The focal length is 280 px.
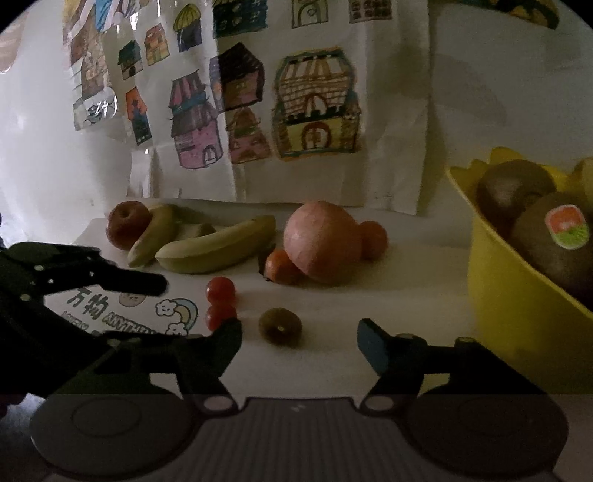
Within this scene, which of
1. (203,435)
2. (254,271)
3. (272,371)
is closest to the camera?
(203,435)

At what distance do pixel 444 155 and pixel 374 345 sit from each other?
19.1cm

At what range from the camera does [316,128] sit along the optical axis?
22.6 centimetres

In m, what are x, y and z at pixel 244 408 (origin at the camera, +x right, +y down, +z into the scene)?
(-0.012, 0.034, 0.054)

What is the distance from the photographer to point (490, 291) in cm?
12.1

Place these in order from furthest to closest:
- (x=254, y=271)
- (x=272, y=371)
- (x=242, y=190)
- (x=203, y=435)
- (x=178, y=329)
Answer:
(x=242, y=190)
(x=254, y=271)
(x=178, y=329)
(x=272, y=371)
(x=203, y=435)

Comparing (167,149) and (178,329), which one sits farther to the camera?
(167,149)

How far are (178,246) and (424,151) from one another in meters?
0.250

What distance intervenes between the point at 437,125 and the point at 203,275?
25.8 cm

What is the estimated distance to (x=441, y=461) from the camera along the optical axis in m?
0.035

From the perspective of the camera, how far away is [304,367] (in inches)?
6.67

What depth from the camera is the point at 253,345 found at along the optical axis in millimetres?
188

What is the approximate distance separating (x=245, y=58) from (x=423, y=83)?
161 mm

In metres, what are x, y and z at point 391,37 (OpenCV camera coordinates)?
(0.075, -0.178, 0.158)

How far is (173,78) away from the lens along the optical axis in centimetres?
23.4

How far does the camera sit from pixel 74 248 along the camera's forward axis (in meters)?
0.164

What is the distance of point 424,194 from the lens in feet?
0.769

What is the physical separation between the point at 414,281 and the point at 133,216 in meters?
0.324

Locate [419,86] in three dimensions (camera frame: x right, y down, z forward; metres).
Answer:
(0.100, -0.142, 0.178)

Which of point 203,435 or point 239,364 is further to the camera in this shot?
point 239,364

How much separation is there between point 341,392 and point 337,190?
0.184m

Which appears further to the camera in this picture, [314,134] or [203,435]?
[314,134]

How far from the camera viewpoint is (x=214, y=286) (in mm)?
216
